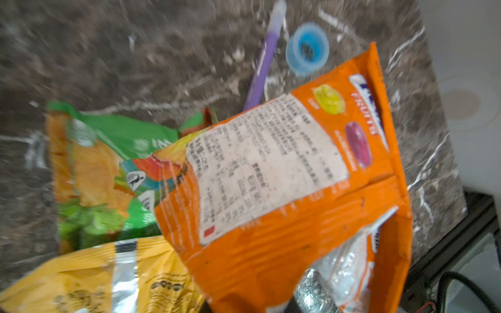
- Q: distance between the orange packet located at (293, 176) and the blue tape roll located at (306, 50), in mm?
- 206 mm
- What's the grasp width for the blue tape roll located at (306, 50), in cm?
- 5.4 cm
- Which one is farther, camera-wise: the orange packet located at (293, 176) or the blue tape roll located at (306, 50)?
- the blue tape roll
